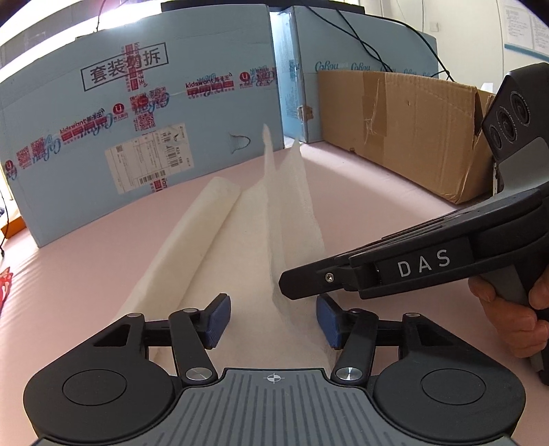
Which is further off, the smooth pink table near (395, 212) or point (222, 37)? Point (222, 37).
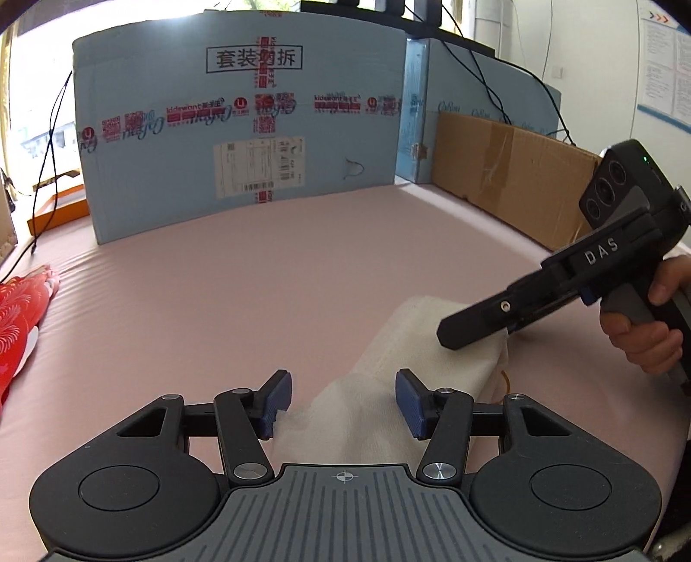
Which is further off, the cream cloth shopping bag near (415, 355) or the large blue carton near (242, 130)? The large blue carton.
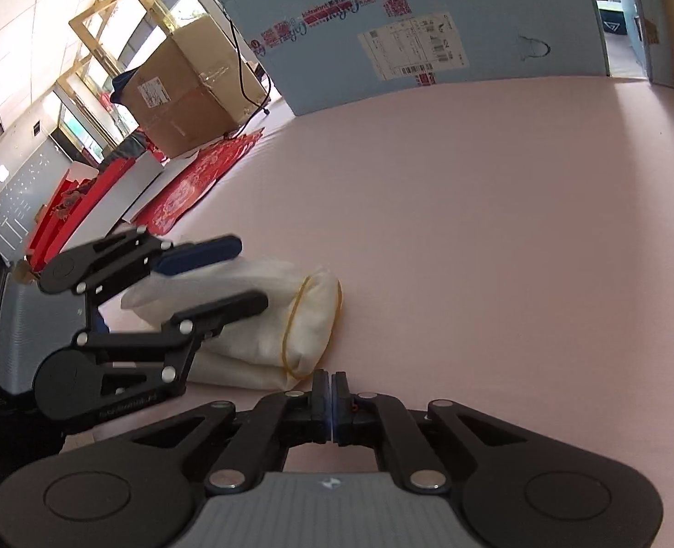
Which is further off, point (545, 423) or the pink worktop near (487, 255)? The pink worktop near (487, 255).
